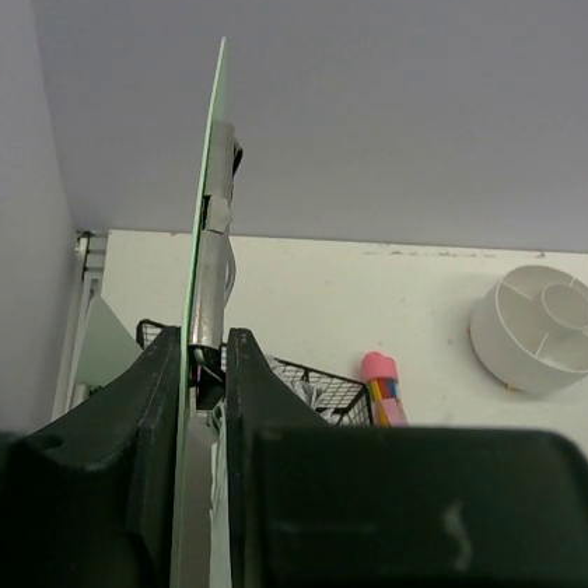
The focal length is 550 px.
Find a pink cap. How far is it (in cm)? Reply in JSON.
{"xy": [378, 366], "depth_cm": 65.5}
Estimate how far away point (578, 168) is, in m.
0.687
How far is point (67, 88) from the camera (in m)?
0.585
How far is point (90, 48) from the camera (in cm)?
54.6
